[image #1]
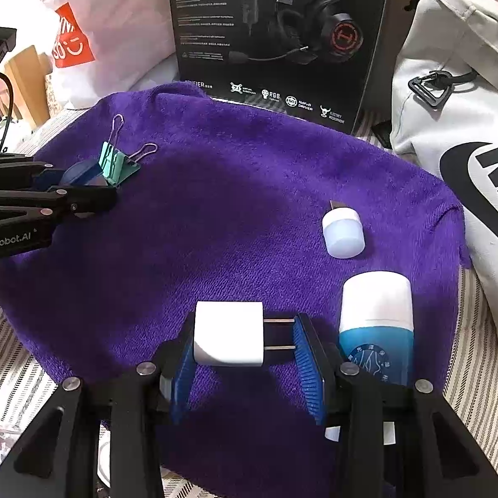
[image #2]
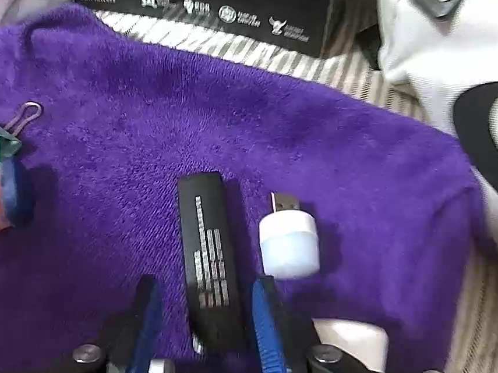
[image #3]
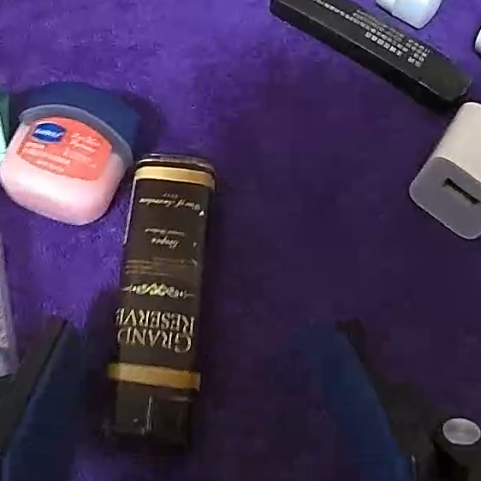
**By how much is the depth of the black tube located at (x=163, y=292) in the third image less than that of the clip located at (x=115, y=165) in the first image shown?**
41 millimetres

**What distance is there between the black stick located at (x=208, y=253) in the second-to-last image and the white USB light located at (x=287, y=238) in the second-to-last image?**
32 millimetres

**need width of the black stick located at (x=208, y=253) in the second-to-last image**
20 millimetres

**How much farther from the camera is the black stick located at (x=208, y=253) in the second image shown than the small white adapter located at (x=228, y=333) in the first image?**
43 millimetres

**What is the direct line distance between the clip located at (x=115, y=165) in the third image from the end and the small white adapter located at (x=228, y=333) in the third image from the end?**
155 millimetres

